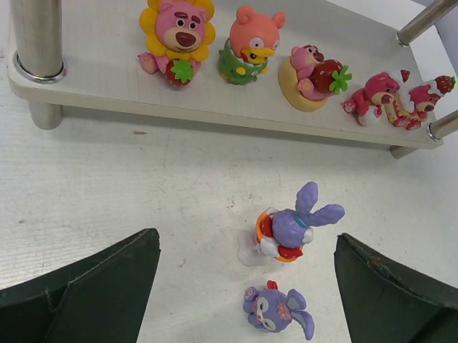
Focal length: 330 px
If the picture were rotated 270 degrees clockwise, would the lilac bunny at [292, 224] appear above or below the shelf leg at [37, 18]?
above
I want to add a text label beside the shelf leg at [37, 18] on its side away from the gripper. Should it go to the left or right of the shelf leg at [37, 18]?
left
If the camera were focused on the shelf leg at [37, 18], would switching to the lilac bunny at [292, 224] mean focusing farther away?
yes
